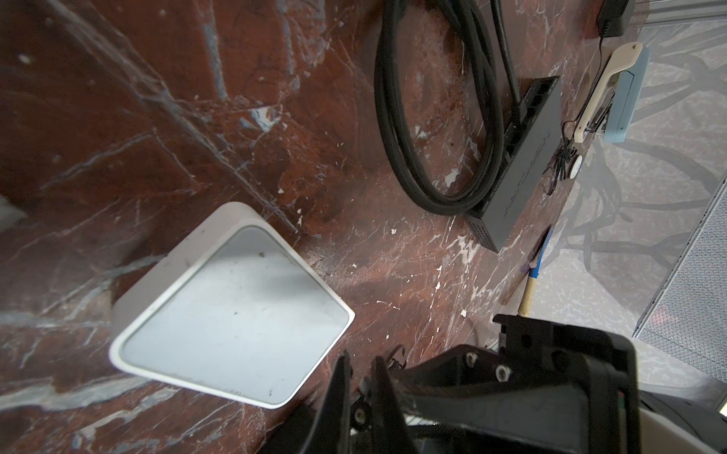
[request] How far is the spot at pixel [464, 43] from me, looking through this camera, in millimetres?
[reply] Around 180 mm.
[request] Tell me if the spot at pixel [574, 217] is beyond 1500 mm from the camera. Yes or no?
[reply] No.
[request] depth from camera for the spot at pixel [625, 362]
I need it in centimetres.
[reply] Around 10 cm.
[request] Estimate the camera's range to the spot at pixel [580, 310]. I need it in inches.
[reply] Around 26 in.
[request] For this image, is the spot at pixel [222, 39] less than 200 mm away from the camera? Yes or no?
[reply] Yes.
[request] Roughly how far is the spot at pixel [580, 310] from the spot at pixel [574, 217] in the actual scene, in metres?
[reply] Around 0.22 m.
